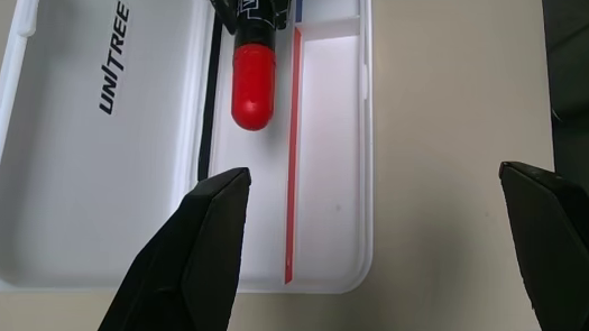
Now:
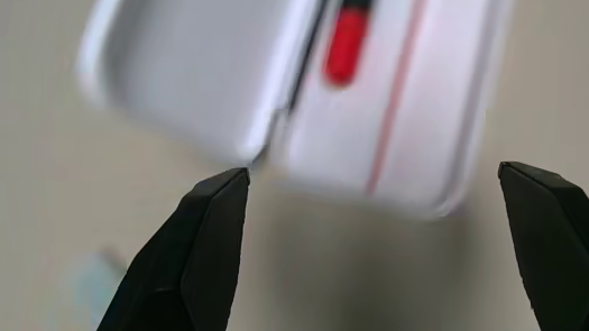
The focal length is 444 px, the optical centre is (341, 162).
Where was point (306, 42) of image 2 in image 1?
[202, 151]
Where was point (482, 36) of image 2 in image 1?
[356, 109]
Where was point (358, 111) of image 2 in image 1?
[263, 203]
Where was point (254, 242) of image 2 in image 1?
out of view
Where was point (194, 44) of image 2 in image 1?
[86, 189]
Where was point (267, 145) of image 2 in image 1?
hidden
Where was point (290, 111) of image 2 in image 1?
hidden
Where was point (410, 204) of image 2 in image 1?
[328, 278]
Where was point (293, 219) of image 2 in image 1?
hidden
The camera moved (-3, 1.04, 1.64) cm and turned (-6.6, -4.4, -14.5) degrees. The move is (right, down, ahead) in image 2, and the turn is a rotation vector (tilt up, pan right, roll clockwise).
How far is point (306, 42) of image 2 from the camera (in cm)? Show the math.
In image 1: (202, 151)
Lens distortion: small
With the camera's turn undone = (202, 151) rotated by (6.6, 4.4, 14.5) degrees = (250, 71)
Parallax in x = 250 − 306 = -56 px
Pixels from centre = 250 − 341 = -91 px
Depth = (focal length × move right − pixels from centre × move ahead) / parallax = (444 × (-3) − (-91) × 1.64) / (-56) = (-1332 − (-149.24)) / (-56) = -1182.76 / (-56) = 21.1 cm
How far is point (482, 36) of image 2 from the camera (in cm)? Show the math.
In image 1: (356, 109)
Lens distortion: small
With the camera's turn undone = (356, 109) rotated by (6.6, 4.4, 14.5) degrees = (410, 66)
Parallax in x = 410 − 482 = -72 px
Pixels from centre = 410 − 341 = 69 px
Depth = (focal length × move right − pixels from centre × move ahead) / parallax = (444 × (-3) − 69 × 1.64) / (-72) = (-1332 − 113.16) / (-72) = -1445.16 / (-72) = 20.1 cm
